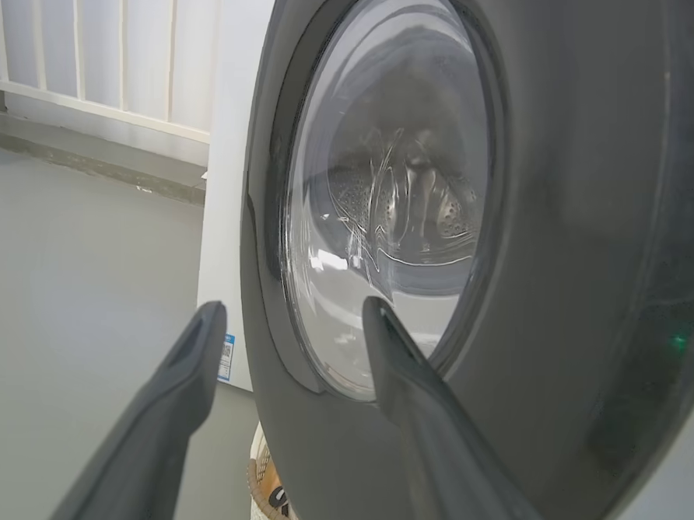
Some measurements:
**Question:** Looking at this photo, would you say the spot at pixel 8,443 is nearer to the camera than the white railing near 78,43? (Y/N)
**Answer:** Y.

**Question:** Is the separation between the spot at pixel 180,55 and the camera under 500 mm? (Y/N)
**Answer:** N.

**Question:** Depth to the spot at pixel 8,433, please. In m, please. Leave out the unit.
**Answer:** 0.484

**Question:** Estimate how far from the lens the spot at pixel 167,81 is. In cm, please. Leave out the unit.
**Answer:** 118.8

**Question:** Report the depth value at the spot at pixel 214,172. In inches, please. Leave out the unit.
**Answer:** 19.3

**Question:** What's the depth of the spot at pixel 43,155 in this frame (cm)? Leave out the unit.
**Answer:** 123.3

